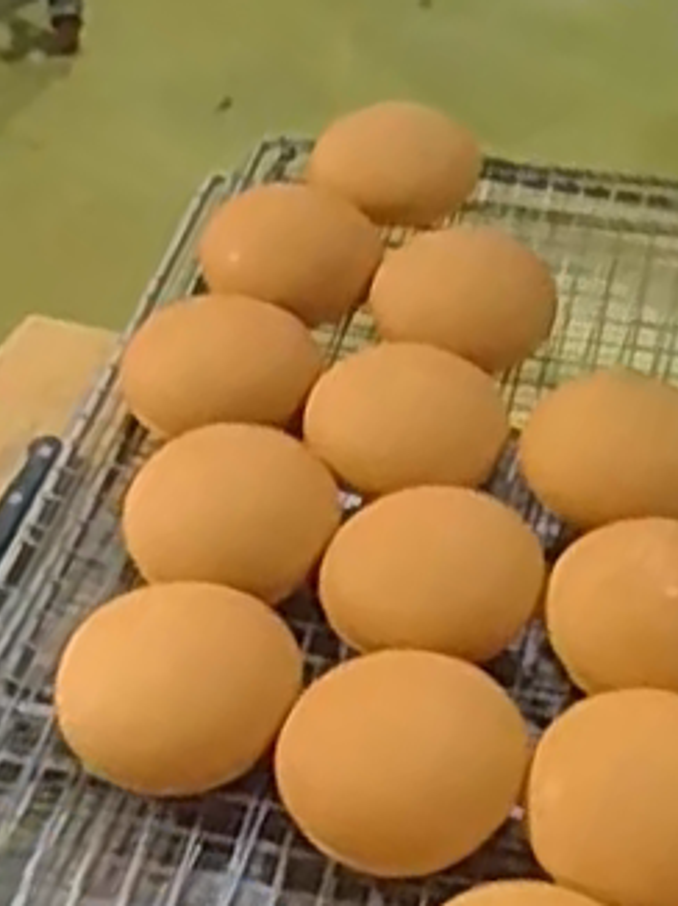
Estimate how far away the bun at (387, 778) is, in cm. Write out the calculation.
Opposite edges: (272, 763), (528, 763)
Real span ≈ 10.6 cm
Apparent span = 528 - 272 = 256 px
Focal length ≈ 1580 px
Distance = focal length × real span / apparent span = 1580 × 10.6 / 256 = 65.4 cm
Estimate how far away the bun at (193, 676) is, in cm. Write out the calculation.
Opposite edges: (53, 686), (302, 686)
Real span ≈ 10.6 cm
Apparent span = 302 - 53 = 249 px
Distance = focal length × real span / apparent span = 1580 × 10.6 / 249 = 67.3 cm
